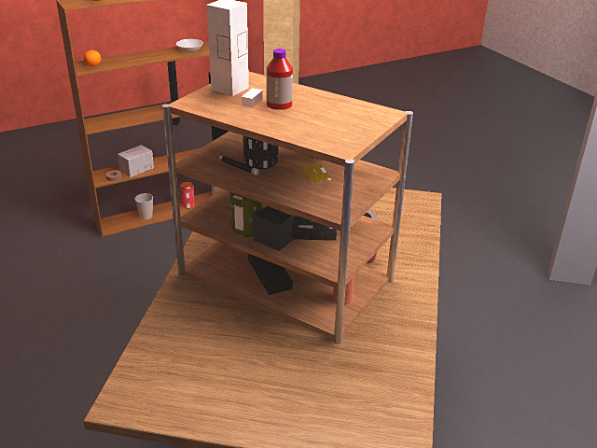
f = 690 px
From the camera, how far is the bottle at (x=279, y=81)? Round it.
about 5 feet

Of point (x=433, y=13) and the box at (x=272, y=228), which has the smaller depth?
the box at (x=272, y=228)

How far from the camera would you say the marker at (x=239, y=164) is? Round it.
about 6 feet

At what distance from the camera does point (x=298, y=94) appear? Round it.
about 6 feet

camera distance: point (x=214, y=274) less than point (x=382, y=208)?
yep

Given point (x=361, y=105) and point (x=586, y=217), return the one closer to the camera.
point (x=361, y=105)

